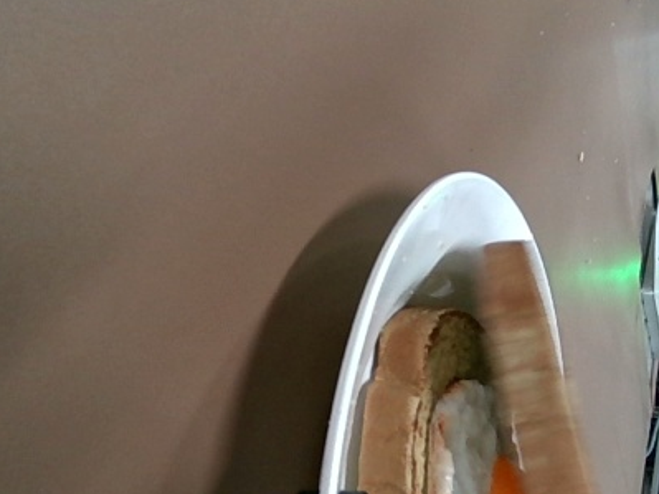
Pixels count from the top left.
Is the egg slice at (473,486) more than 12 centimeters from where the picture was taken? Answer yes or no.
yes

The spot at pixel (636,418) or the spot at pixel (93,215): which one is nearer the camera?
the spot at pixel (93,215)

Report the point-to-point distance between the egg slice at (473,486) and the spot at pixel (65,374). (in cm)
11.4 centimeters

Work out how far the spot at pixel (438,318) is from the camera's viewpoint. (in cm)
19.8 centimeters

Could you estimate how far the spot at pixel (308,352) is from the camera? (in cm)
18.9 centimeters

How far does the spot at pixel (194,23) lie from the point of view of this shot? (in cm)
15.8 centimeters

